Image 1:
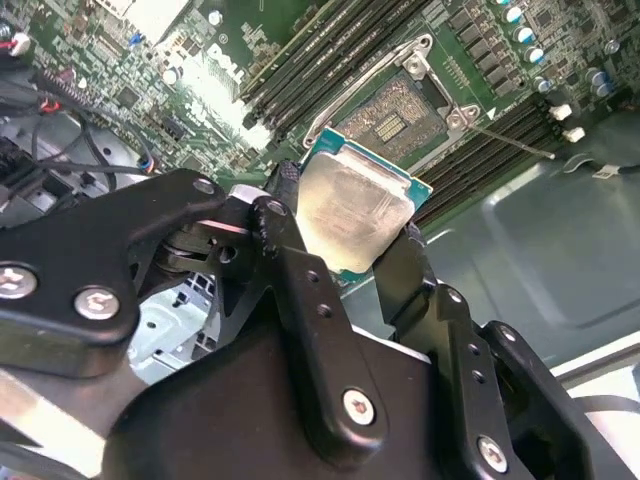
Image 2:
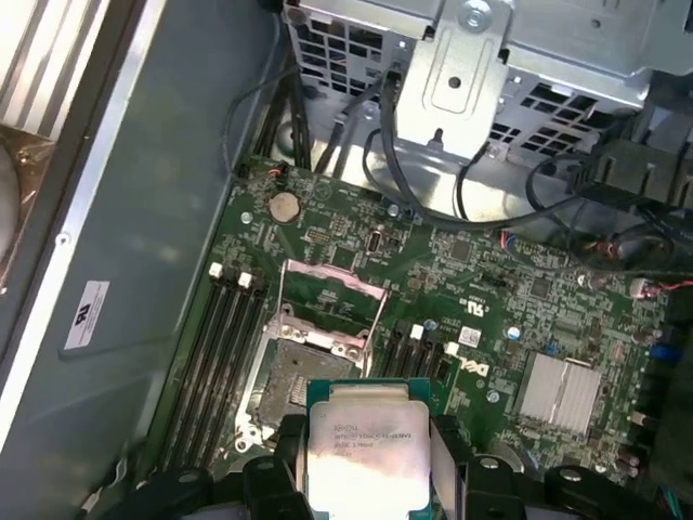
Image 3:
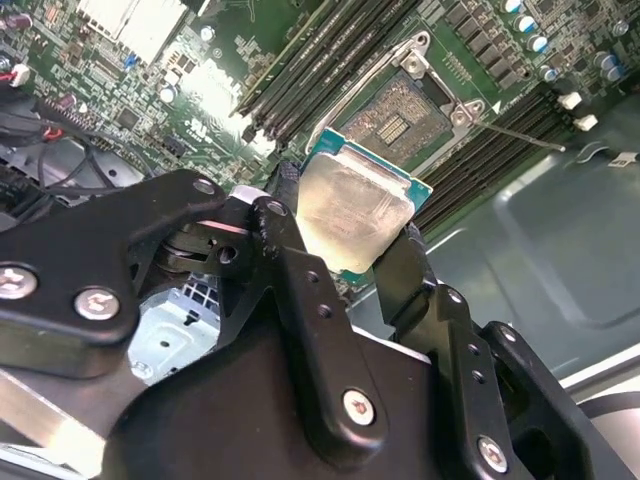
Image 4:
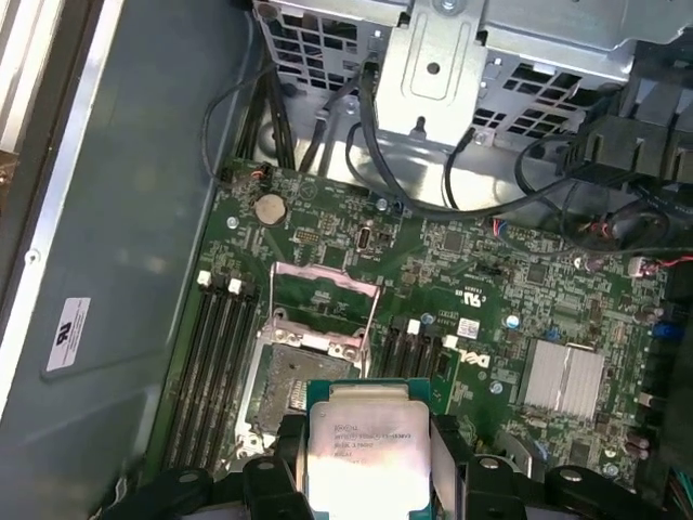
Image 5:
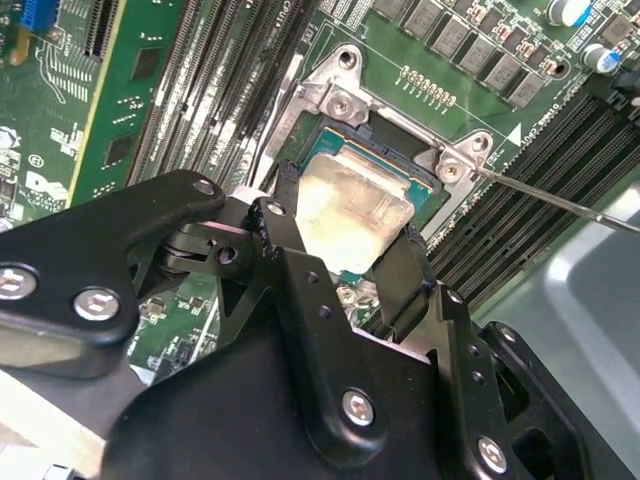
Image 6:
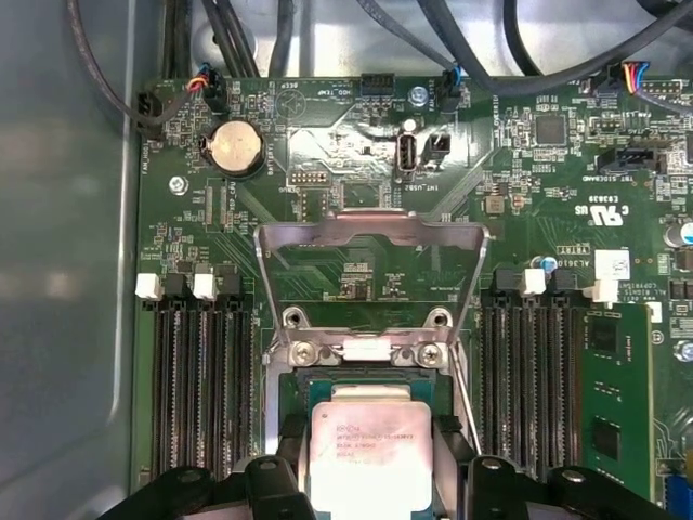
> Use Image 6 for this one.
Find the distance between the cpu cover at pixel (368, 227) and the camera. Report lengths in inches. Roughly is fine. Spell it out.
Seven inches.
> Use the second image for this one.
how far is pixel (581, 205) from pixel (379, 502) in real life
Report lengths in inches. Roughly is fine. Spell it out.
Nine inches.
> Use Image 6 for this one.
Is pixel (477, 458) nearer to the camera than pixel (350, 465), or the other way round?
Pixel (477, 458).
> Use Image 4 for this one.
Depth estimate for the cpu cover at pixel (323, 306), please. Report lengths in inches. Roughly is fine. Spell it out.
Eleven inches.
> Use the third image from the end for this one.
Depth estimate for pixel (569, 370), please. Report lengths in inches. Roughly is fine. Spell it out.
Eleven inches.
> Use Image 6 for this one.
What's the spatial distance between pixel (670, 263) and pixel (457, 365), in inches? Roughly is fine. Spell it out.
Four inches.
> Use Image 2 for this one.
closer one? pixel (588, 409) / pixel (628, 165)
Pixel (628, 165).
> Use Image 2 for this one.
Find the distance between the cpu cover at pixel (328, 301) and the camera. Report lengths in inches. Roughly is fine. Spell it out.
Eleven inches.
